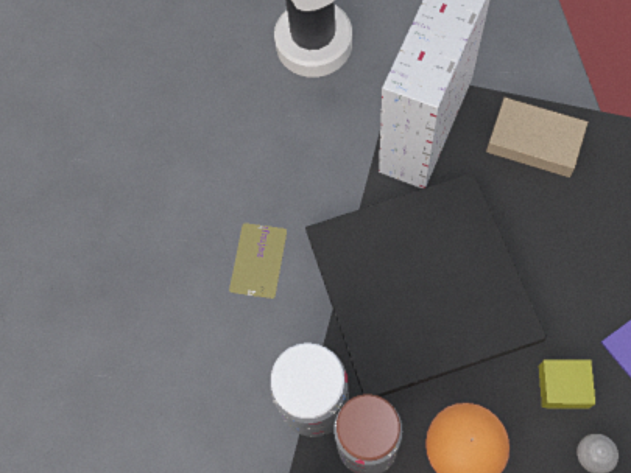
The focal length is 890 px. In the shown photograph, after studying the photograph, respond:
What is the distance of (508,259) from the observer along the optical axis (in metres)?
1.01

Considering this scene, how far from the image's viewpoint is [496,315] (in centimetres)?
98.6

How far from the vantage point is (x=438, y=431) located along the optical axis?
0.91m

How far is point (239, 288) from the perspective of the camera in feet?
3.38

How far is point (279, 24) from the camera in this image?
1109 mm

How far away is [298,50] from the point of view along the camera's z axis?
1.09 metres

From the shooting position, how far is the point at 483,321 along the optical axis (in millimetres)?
984

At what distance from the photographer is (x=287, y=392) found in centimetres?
86.0

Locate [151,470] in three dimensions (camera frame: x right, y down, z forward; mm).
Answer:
(-176, 251, 969)

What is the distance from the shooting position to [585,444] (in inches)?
36.45

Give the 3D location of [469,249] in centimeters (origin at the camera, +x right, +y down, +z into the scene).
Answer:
(17.4, 1.4, 101.2)

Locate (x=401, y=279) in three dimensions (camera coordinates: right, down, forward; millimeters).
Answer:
(96, 47, 1004)
